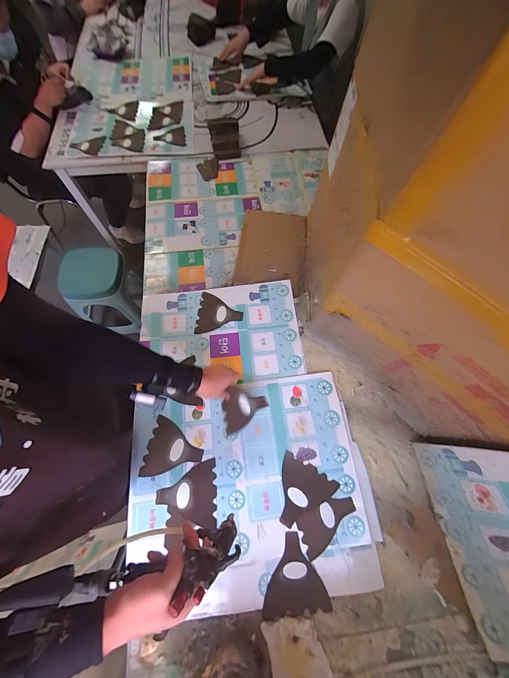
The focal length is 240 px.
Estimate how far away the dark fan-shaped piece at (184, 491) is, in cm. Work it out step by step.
Edge pixels: (211, 458), (211, 529)
True span ~ 16.2 cm
Apparent span = 529 - 458 = 71 px
Depth = focal length * true span / apparent span = 240 * 16.2 / 71 = 54.8 cm
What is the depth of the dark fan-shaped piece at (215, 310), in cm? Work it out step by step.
Edge pixels: (197, 313), (243, 313)
True span ~ 13.5 cm
Apparent span = 243 - 197 = 46 px
Depth = focal length * true span / apparent span = 240 * 13.5 / 46 = 70.4 cm
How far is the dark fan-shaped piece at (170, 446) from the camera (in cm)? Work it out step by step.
Edge pixels: (162, 415), (139, 477)
True span ~ 15.7 cm
Apparent span = sqrt((162 - 139)**2 + (477 - 415)**2) = 66 px
Depth = focal length * true span / apparent span = 240 * 15.7 / 66 = 57.1 cm
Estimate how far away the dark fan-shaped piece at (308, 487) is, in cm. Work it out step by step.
Edge pixels: (288, 451), (289, 528)
True span ~ 17.6 cm
Apparent span = sqrt((289 - 288)**2 + (528 - 451)**2) = 77 px
Depth = focal length * true span / apparent span = 240 * 17.6 / 77 = 54.9 cm
